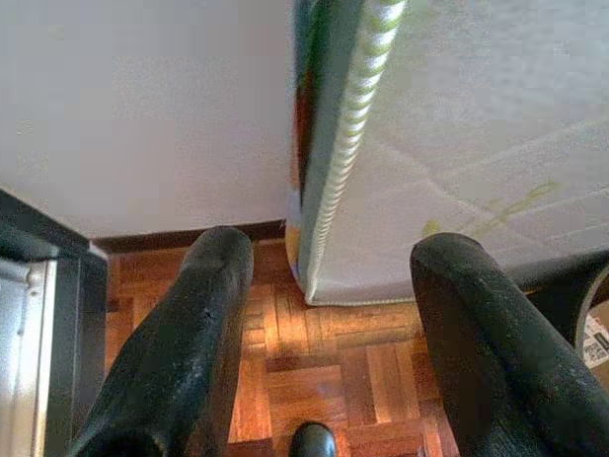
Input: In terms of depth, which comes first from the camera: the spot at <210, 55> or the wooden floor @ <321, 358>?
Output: Should be the spot at <210, 55>.
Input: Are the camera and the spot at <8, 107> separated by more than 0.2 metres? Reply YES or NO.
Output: YES.
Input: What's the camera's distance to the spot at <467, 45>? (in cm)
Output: The depth is 11.1 centimetres.
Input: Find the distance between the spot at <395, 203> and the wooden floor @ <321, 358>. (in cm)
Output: Roughly 52.6 centimetres in a straight line.
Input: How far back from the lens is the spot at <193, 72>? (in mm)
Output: Roughly 287 millimetres from the viewpoint.
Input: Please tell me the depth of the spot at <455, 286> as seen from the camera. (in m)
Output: It's roughly 0.077 metres from the lens.
